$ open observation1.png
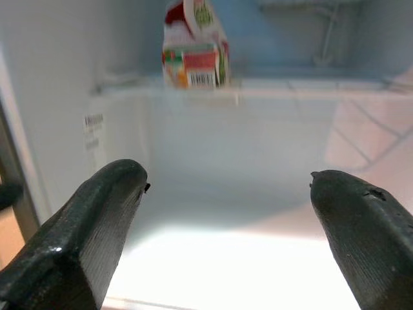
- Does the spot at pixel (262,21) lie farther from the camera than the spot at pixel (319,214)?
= yes
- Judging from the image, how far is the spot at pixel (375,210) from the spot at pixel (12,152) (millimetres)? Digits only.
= 274
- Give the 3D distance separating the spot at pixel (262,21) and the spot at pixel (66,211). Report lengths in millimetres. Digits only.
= 425
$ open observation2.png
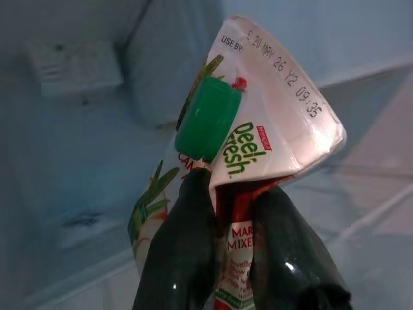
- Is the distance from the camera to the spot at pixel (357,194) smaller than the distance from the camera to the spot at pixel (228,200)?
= no
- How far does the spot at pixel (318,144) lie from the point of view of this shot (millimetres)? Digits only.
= 63
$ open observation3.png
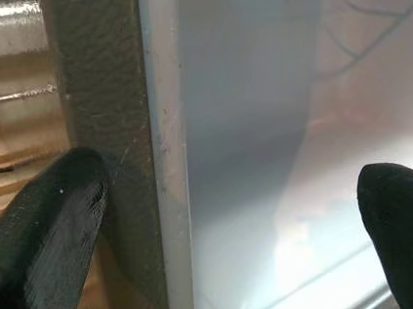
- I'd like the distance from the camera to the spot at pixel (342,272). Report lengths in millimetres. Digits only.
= 287
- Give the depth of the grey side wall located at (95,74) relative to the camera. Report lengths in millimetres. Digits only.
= 90
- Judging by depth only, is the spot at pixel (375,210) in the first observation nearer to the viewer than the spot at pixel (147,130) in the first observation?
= yes
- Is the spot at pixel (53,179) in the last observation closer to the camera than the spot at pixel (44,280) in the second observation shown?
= yes
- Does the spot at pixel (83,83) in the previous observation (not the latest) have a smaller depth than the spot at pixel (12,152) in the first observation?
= no
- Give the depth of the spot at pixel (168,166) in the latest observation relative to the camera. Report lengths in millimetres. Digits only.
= 107
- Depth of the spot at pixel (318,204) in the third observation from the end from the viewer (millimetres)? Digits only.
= 95
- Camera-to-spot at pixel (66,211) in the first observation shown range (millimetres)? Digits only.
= 64
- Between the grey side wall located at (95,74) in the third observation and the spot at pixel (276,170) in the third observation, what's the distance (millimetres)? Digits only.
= 323
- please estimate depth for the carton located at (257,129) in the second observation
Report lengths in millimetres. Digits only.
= 70
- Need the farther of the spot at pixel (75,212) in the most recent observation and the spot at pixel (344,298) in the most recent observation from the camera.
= spot at pixel (344,298) in the most recent observation
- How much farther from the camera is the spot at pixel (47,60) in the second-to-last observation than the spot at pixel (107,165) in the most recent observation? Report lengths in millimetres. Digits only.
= 200
